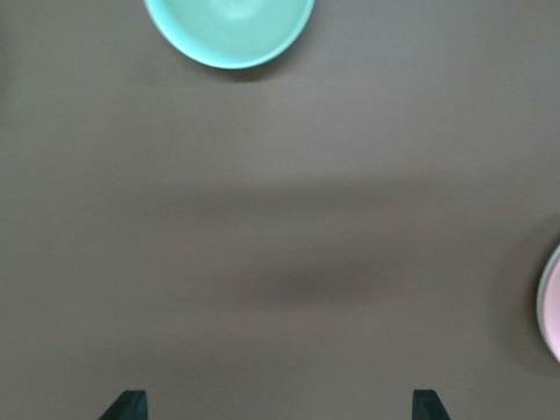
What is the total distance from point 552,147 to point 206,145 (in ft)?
1.101

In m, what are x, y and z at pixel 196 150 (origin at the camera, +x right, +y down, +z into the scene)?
(-0.079, -0.057, 0.438)

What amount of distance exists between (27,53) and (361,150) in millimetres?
318

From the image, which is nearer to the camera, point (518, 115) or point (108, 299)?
point (518, 115)

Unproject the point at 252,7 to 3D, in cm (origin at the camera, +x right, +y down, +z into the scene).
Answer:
(-2.4, -17.7, 40.2)

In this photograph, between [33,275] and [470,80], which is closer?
[470,80]

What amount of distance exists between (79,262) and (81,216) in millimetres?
49

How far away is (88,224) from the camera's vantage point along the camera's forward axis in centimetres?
45.8

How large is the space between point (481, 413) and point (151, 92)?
49.1 cm

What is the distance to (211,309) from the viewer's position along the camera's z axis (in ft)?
1.547

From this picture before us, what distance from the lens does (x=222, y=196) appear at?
44.7 centimetres

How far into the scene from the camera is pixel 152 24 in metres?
0.417

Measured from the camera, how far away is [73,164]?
0.446 metres

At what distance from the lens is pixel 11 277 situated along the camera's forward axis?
1.550 feet

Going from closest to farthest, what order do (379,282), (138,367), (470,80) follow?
(470,80), (379,282), (138,367)

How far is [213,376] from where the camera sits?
48.8cm

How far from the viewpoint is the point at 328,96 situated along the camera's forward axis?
42.3cm

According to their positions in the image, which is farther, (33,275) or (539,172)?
(33,275)

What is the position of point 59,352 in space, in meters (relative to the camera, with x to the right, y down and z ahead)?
(-0.235, 0.152, 0.488)

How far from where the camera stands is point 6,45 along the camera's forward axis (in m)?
0.426

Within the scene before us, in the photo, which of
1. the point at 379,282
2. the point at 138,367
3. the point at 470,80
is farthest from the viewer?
the point at 138,367

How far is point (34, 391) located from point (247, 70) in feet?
1.356

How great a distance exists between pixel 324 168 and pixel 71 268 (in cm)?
27.5
